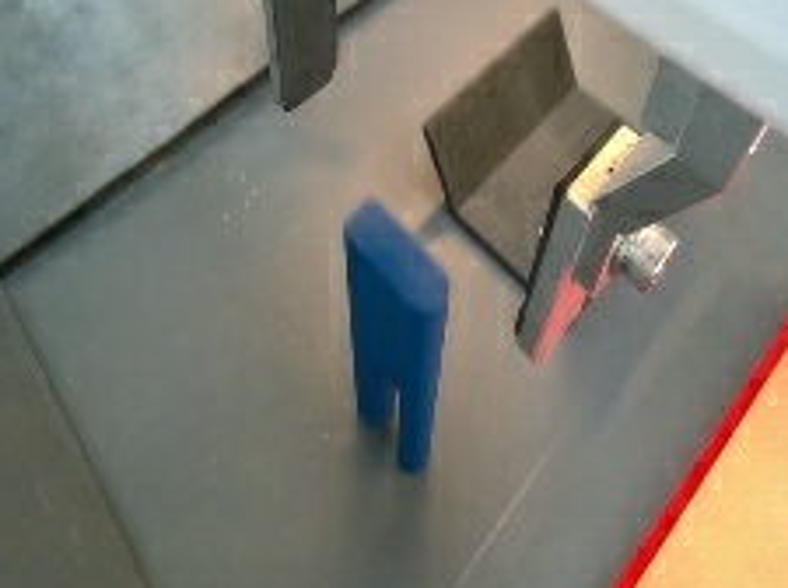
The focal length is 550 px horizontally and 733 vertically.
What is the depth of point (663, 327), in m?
0.282
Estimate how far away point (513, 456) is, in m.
0.252
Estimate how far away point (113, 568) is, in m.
0.217
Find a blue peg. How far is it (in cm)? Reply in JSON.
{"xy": [397, 292], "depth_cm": 17.2}
